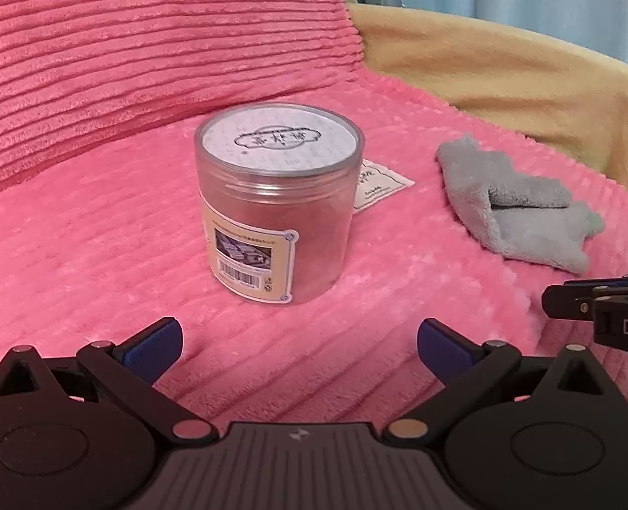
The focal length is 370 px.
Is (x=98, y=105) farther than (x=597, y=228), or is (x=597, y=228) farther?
(x=98, y=105)

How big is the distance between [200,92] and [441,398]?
18.06 inches

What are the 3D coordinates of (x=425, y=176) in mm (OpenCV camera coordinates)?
(104, -71, 321)

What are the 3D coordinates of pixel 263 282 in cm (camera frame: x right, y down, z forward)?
(-2.7, 1.5, 19.1)

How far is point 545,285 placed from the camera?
0.22 meters

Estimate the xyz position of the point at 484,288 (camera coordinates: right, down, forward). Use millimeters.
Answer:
(110, 22, 217)

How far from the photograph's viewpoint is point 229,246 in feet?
0.59

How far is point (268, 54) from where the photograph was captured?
47.9cm

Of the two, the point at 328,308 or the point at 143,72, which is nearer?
the point at 328,308

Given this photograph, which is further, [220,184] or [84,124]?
[84,124]

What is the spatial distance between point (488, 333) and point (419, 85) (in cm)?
51.1

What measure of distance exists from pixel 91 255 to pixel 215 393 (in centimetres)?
14.4

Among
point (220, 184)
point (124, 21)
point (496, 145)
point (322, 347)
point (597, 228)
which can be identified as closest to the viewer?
point (220, 184)

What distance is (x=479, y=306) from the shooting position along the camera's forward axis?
0.21 metres

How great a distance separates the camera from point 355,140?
0.17 m

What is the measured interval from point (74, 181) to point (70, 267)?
142 millimetres

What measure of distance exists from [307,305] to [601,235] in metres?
0.29

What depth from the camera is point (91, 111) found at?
0.34m

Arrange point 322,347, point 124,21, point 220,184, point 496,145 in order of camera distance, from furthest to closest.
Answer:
point 496,145 > point 124,21 > point 322,347 > point 220,184

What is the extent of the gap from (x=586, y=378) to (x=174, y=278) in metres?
0.21

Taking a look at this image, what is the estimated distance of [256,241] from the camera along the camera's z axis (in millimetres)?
173

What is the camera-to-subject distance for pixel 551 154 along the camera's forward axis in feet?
1.36

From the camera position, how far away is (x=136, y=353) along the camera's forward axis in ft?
0.34
